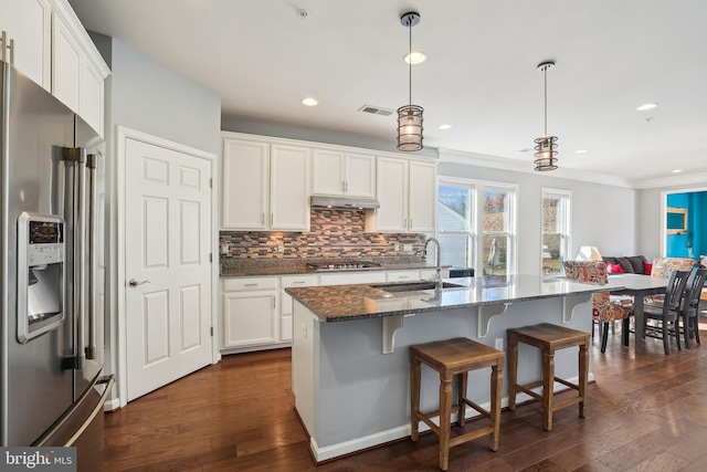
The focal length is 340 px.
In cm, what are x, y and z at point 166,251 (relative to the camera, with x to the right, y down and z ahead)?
(-160, 13, 288)

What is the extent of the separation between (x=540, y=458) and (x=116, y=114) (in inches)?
143

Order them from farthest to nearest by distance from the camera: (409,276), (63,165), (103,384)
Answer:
(409,276) > (103,384) > (63,165)

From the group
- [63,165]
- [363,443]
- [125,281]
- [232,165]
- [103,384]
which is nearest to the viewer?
[63,165]

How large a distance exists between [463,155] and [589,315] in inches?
130

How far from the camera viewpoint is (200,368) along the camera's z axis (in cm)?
322

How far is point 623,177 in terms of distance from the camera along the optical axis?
7531 mm

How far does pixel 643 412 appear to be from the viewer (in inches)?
96.1

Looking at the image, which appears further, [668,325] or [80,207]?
[668,325]

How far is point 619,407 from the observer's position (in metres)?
2.52

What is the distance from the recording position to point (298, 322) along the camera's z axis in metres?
2.30

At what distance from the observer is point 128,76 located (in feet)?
8.43

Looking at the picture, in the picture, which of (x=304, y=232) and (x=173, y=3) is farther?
(x=304, y=232)

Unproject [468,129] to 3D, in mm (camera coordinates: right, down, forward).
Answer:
(1505, -1382, 4383)

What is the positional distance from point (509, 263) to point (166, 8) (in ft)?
19.7

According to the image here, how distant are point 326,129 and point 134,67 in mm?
2274

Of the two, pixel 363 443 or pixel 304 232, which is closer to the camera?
pixel 363 443

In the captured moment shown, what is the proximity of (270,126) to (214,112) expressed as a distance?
91cm

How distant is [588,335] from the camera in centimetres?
239

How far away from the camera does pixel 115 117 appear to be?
2486 millimetres

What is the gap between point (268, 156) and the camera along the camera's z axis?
388 centimetres

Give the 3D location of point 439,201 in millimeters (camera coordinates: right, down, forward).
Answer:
(1389, -556, 5457)

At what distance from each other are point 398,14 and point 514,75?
1358 mm
